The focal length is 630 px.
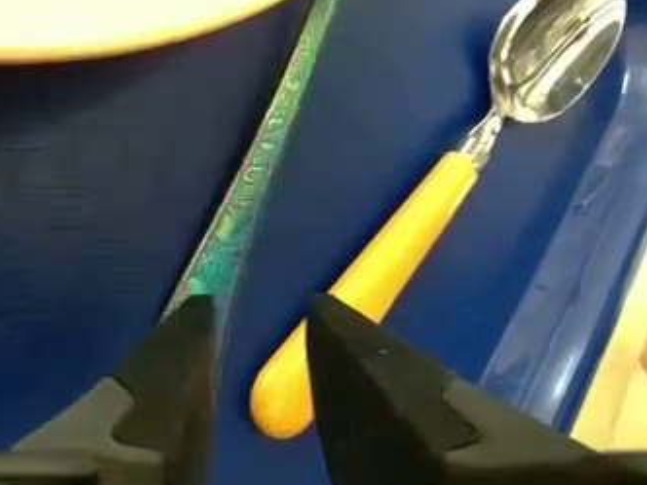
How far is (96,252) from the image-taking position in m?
0.127

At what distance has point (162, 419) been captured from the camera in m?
0.062

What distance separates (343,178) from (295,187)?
0.68 inches

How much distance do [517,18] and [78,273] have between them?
15.8 cm

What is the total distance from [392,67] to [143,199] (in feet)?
0.297

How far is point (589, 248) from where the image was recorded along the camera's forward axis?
0.814 feet

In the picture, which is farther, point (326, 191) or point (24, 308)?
point (326, 191)

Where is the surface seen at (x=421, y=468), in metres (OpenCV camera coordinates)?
(0.010, 0.023, 0.069)

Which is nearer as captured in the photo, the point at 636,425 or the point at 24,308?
the point at 24,308

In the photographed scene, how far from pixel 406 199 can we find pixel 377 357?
11.3 cm

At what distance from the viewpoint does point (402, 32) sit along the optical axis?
7.55 inches

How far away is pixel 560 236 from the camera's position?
0.807 ft

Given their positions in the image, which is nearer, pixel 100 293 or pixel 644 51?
pixel 100 293

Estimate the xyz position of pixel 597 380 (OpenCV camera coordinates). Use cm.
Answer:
(10.2, 5.2, 26.4)

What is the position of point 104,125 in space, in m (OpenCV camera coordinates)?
(-0.047, -0.025, 0.128)

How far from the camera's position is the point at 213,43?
0.484ft

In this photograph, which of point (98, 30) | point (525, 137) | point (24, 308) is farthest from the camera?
point (525, 137)

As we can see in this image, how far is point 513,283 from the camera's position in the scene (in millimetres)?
228

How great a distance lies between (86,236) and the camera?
0.412ft

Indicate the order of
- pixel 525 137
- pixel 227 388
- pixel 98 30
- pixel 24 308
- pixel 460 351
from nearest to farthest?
pixel 98 30 < pixel 24 308 < pixel 227 388 < pixel 460 351 < pixel 525 137

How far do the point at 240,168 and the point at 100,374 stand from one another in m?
0.058

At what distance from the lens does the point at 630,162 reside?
26.5cm

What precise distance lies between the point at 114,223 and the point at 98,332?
2.3 centimetres
